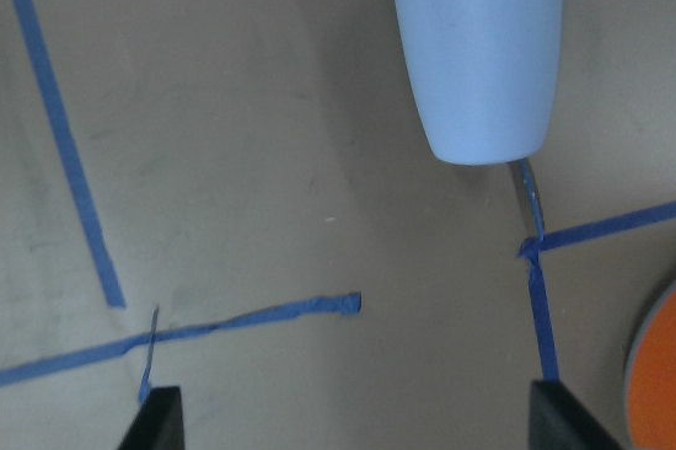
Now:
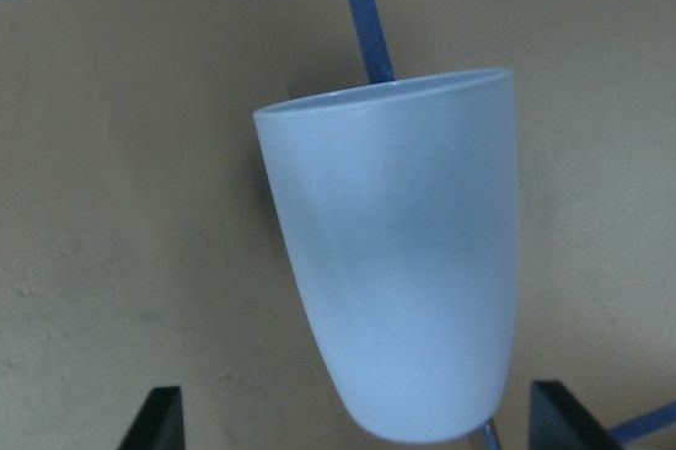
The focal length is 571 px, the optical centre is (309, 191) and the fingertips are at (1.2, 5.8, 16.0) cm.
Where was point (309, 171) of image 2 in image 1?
out of view
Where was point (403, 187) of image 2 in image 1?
out of view
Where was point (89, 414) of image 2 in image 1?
[260, 157]
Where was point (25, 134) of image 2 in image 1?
out of view
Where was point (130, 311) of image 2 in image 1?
[290, 91]
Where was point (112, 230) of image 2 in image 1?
[282, 34]
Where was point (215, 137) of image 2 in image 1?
out of view
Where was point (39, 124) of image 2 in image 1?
out of view
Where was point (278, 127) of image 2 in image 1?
out of view
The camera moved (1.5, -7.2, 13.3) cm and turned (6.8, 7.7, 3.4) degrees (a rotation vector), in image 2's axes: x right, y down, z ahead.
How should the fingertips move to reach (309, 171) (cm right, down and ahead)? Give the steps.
Match in image 1: out of view, so can't triangulate
Depth by eye: about 18.3 cm
Right of the camera = (x - centre x) * depth / focal length = (309 - 309) * 18.3 / 571 = 0.0 cm
Down from the camera = (y - centre y) * depth / focal length = (171 - 191) * 18.3 / 571 = -0.6 cm
From the fingertips = (right, down, depth) - fingertips = (0.0, -0.6, 18.3) - (1.2, 5.8, 16.0) = (-1.2, -6.4, 2.3) cm
Would the fingertips close on that exact spot? no
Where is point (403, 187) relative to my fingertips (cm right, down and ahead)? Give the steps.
Match in image 1: out of view, so can't triangulate
Depth by eye: about 17.5 cm
Right of the camera = (x - centre x) * depth / focal length = (403 - 309) * 17.5 / 571 = 2.9 cm
Down from the camera = (y - centre y) * depth / focal length = (187 - 191) * 17.5 / 571 = -0.1 cm
From the fingertips = (right, down, depth) - fingertips = (2.9, -0.1, 17.5) - (1.2, 5.8, 16.0) = (1.7, -5.9, 1.5) cm
Would the fingertips close on that exact spot? no
